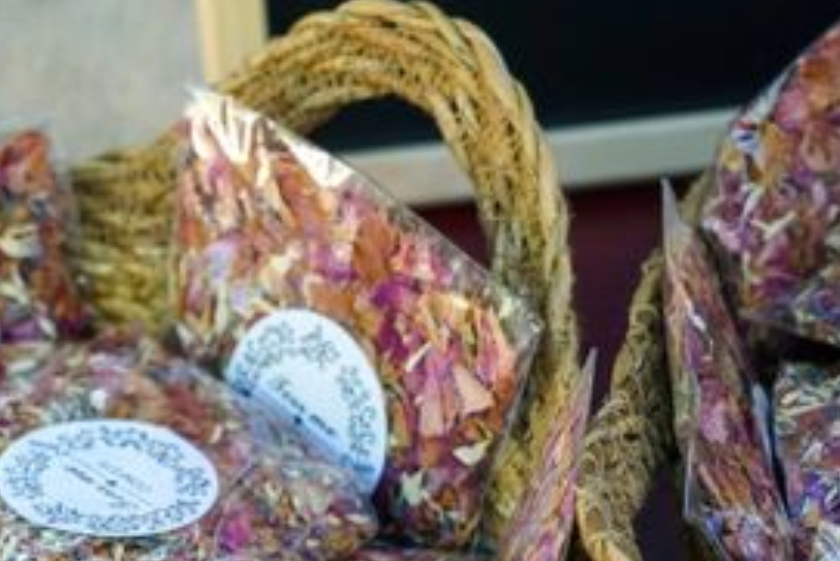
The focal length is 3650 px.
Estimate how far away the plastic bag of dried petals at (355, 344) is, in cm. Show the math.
Edge pixels: (194, 93), (464, 540)
Real size: about 9.4 cm
Size in pixels = sqrt((464 - 194)^2 + (540 - 93)^2) = 522 px
Depth = focal length * real size / size in pixels = 3650 * 9.4 / 522 = 65.7 cm
